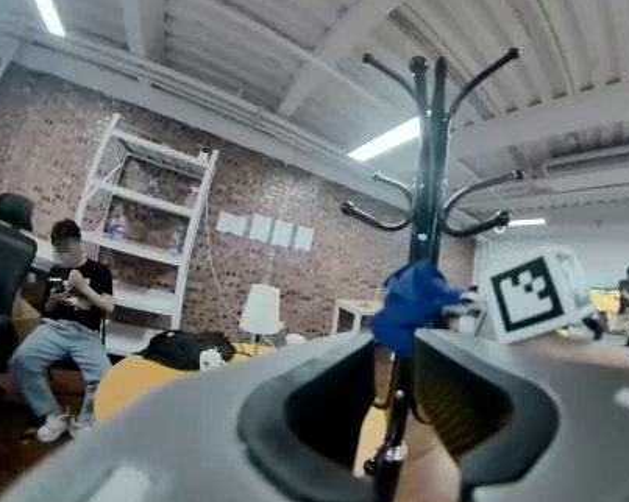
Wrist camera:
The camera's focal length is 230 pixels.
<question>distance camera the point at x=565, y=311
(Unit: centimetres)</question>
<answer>10.9 cm.</answer>
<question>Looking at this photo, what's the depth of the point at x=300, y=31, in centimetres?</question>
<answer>137.5 cm.</answer>
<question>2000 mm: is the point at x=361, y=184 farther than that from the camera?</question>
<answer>Yes.</answer>
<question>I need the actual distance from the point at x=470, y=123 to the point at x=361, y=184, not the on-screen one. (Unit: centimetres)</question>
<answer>165.3 cm.</answer>
